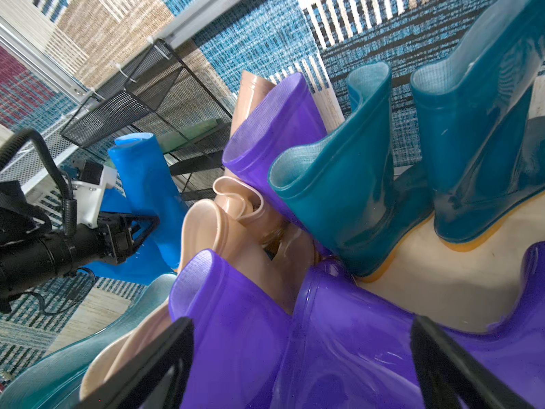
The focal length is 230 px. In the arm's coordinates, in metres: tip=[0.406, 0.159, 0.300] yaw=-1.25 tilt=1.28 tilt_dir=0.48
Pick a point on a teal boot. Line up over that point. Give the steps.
Teal boot: at (330, 177)
Going straight down, the gripper lands at: (388, 391)
Error right in the image: about 0.007 m (measured parallel to the ground, though from here the point appears left of the landing spot)
Error up in the image: about 0.131 m
Image right, in the arm's axes = (cos(yaw), sin(yaw)) = (cos(-1.25), sin(-1.25)) = (0.315, -0.949)
Image up, in the arm's axes = (-sin(yaw), cos(yaw)) = (0.949, 0.315)
Move = error right * image right + error up * image up = 0.007 * (0.315, -0.949) + 0.131 * (0.949, 0.315) = (0.127, 0.035) m
Target = tip + move = (0.406, 0.159) + (0.127, 0.035) = (0.533, 0.194) m
Distance to move = sqrt(0.127^2 + 0.035^2) = 0.132 m
Lined up before moving (within 0.02 m)? 0.132 >= 0.02, so no
